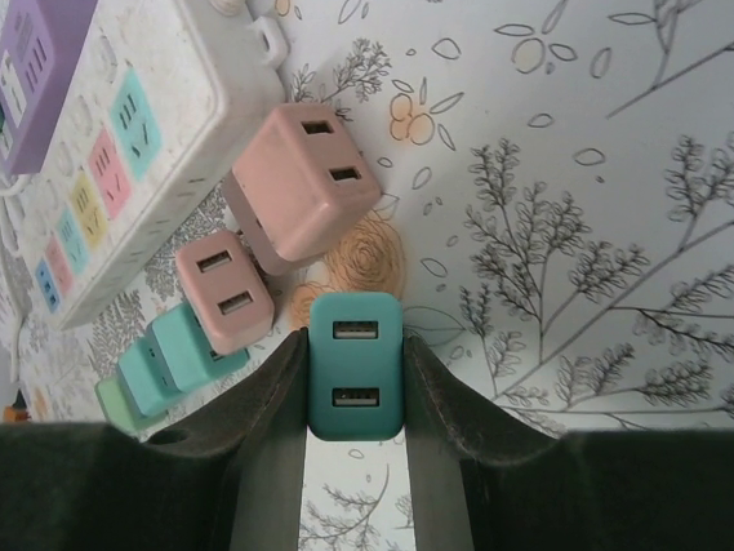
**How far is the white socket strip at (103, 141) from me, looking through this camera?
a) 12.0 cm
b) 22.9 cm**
b

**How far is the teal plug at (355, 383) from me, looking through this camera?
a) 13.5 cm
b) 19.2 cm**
a

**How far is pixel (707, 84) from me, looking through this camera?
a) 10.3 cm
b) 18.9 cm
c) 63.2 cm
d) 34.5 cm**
a

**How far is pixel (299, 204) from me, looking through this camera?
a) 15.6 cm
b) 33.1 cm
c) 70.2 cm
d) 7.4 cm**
a

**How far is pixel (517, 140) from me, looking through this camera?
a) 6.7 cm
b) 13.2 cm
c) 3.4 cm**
b

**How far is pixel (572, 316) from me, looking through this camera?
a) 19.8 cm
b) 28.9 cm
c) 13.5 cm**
c

